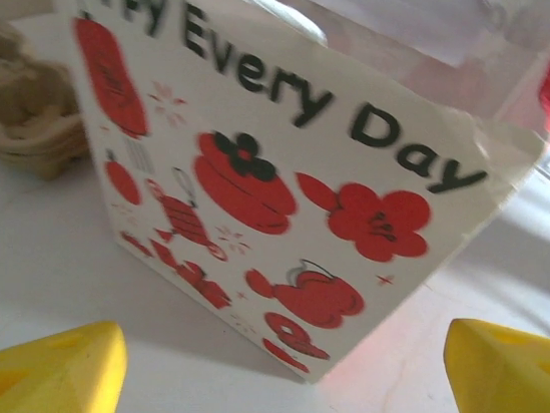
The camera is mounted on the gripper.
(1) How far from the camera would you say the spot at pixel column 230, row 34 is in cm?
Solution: 12.3
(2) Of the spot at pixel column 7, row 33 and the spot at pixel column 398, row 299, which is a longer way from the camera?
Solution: spot at pixel column 7, row 33
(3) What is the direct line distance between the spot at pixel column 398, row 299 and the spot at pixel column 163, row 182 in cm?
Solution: 13.5
